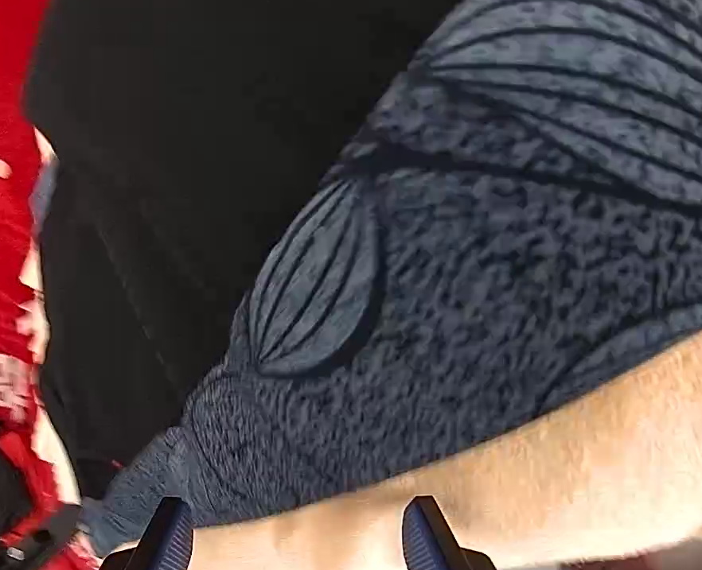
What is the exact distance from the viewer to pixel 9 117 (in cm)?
43.4

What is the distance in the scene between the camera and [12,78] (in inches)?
15.70

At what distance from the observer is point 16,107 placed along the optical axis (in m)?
0.43

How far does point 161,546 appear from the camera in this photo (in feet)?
0.27

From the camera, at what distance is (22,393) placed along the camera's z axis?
99.1 cm

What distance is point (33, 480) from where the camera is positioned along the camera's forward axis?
0.97 m

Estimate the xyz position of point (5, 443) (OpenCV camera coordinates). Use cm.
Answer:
(-92.6, 39.0, 102.5)

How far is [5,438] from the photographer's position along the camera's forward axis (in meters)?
1.02

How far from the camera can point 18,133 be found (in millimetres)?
456

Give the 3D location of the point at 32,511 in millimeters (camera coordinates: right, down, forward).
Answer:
(-865, 584, 1015)

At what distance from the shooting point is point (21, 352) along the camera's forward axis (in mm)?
847

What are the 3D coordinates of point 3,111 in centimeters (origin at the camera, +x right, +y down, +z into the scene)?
(-37.4, -22.0, 42.6)
